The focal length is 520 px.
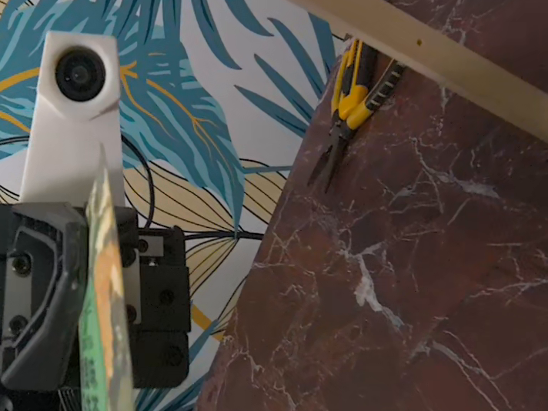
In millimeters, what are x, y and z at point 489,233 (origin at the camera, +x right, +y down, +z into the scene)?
(129, 17, 382)

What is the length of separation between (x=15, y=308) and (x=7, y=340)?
0.011 metres

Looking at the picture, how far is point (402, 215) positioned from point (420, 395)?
13.8 cm

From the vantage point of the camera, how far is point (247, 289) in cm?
64.9

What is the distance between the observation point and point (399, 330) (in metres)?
0.413

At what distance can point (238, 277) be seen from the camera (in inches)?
28.75

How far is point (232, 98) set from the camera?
70.8cm

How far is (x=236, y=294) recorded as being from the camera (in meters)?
0.731

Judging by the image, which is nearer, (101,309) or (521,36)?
(101,309)

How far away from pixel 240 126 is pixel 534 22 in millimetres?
366

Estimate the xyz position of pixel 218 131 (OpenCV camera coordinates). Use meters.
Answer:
(-0.080, -0.093, 0.703)

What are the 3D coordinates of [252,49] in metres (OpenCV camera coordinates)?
(-0.036, -0.195, 0.714)

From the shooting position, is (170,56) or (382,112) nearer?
(382,112)

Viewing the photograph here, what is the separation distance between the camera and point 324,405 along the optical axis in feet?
1.471

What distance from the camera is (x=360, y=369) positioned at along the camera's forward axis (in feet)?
1.415

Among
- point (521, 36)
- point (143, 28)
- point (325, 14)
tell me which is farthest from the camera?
point (143, 28)

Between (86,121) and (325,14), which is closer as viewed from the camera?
(86,121)

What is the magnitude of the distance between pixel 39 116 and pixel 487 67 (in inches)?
9.54

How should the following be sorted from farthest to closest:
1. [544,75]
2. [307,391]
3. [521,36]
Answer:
[307,391] > [521,36] > [544,75]

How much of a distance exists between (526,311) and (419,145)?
0.173 m

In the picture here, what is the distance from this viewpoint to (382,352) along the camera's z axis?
41.9cm

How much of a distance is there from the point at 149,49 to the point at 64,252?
525mm

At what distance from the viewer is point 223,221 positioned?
2.346 ft
